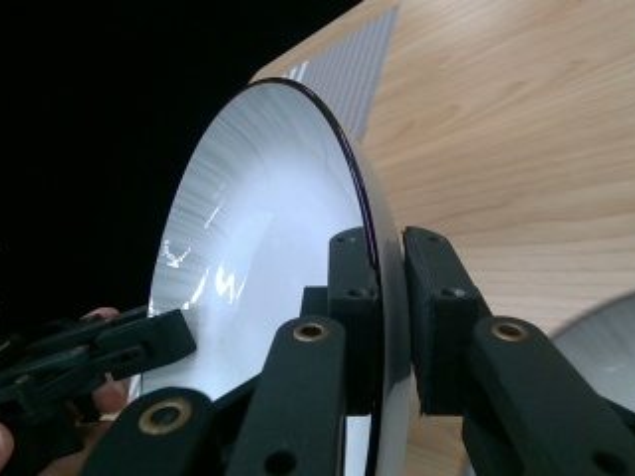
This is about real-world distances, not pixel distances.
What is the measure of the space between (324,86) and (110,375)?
0.387m

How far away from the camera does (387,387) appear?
0.255ft

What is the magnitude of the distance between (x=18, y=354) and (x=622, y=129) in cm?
33.4

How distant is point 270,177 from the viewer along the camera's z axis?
179 millimetres

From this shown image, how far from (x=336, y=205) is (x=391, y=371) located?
8.1 cm

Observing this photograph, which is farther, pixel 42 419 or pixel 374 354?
pixel 42 419

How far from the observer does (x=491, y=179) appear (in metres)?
0.261

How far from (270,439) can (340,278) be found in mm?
37

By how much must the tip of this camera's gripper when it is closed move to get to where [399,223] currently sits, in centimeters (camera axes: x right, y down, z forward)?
(4.1, -1.9, 19.2)

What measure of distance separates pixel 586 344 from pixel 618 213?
87mm

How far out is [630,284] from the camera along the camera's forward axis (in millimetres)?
179

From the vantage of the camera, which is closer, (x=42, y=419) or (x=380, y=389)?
(x=380, y=389)

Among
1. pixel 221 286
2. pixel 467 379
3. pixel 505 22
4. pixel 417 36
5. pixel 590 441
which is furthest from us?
pixel 417 36

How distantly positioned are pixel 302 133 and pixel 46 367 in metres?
0.148

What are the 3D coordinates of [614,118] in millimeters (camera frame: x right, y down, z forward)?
(159, -64, 218)

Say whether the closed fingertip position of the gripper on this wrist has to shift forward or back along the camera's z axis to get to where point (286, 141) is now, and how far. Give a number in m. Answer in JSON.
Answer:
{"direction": "forward", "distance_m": 0.055}

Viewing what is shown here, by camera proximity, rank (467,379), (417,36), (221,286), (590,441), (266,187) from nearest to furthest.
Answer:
(590,441) → (467,379) → (266,187) → (221,286) → (417,36)

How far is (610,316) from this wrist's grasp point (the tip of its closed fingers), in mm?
89

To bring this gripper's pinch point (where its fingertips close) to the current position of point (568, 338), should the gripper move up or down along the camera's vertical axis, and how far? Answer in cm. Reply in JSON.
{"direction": "down", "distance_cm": 2.7}

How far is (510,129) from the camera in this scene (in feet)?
0.878

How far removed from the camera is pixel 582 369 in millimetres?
147

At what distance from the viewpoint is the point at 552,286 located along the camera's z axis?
204 millimetres

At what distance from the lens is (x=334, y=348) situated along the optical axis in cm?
6.6

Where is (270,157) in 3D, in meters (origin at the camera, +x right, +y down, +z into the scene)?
(-0.018, -0.032, 0.175)

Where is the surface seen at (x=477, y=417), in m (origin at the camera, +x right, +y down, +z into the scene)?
(0.026, 0.029, 0.068)

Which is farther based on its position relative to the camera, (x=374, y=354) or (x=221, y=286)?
(x=221, y=286)

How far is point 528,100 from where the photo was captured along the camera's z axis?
26.7cm
